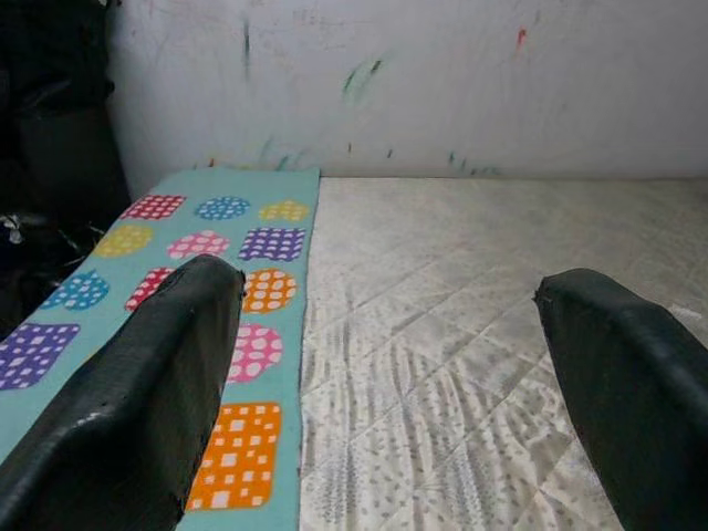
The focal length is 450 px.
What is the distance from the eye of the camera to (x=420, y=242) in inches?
37.47

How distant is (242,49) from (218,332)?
124.7cm

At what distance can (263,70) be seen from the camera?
3.885 ft

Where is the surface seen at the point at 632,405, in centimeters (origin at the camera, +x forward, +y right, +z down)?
(7.0, 4.3, 2.3)

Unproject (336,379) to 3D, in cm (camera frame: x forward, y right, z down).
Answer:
(61.7, -2.7, 16.4)

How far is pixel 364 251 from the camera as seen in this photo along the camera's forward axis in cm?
91.7

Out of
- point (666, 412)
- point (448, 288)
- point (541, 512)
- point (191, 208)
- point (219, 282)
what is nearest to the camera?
point (666, 412)

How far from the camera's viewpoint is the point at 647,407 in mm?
67

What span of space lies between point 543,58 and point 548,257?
0.60 metres

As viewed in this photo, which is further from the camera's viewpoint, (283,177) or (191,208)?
(283,177)

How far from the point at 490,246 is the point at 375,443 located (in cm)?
55.1

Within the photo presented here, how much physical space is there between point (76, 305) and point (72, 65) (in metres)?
0.52

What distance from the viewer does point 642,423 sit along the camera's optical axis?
0.07 m

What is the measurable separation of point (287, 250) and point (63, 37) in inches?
24.41

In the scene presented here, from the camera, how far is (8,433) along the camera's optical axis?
20.83 inches

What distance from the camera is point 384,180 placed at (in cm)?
126.6

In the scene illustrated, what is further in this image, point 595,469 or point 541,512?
point 541,512

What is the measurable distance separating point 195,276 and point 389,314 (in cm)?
66.9

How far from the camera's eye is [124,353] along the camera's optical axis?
0.06 metres

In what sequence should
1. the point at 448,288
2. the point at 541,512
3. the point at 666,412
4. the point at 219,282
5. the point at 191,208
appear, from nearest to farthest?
the point at 666,412 → the point at 219,282 → the point at 541,512 → the point at 448,288 → the point at 191,208

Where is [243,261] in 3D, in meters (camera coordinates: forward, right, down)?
(0.870, -0.220, 0.000)

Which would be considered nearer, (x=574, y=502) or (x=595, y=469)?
(x=595, y=469)

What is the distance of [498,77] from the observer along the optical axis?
119.8cm
